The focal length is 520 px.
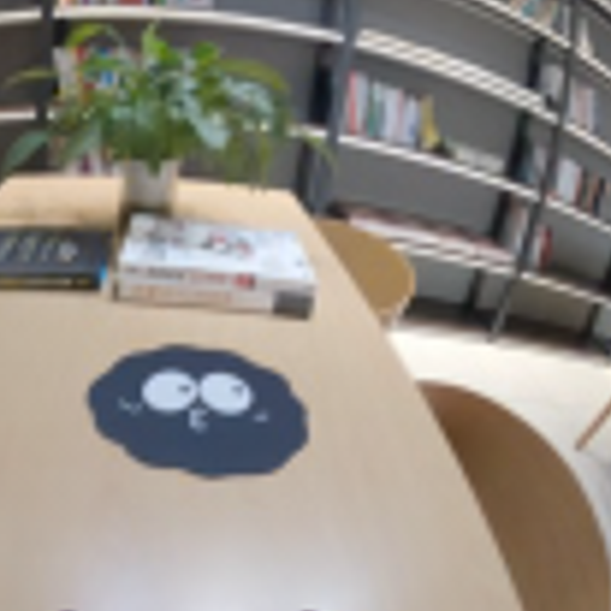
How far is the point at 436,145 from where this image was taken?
92.12 inches

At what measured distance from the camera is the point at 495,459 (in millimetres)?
671

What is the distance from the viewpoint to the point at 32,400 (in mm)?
449

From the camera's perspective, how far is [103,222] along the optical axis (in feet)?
2.98

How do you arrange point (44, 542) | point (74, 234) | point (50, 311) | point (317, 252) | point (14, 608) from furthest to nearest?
point (317, 252)
point (74, 234)
point (50, 311)
point (44, 542)
point (14, 608)

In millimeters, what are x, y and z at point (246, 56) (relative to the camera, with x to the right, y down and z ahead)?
(-189, -1104, 2081)

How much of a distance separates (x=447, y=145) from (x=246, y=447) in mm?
2154

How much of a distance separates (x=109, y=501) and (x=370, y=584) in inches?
8.71

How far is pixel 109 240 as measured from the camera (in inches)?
29.76

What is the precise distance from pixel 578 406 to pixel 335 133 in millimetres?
1766

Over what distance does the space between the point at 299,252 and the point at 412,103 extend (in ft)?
5.45

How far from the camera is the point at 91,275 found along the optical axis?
652 mm

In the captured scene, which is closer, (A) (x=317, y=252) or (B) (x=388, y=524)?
(B) (x=388, y=524)

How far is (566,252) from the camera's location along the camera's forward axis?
9.371 feet

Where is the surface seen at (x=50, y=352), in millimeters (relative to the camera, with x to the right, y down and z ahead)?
(-279, 45, 523)

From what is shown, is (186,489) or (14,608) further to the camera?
(186,489)

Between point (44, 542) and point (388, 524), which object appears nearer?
point (44, 542)

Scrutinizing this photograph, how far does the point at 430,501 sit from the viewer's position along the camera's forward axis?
1.520 feet

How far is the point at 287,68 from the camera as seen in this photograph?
2.15 meters

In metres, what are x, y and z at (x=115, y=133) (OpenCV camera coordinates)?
(-0.259, -0.264, 0.700)

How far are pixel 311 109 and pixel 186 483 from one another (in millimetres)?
2078

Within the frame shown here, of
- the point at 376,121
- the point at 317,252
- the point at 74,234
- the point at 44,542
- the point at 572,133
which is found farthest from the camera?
the point at 572,133

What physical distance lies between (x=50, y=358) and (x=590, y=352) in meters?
3.21
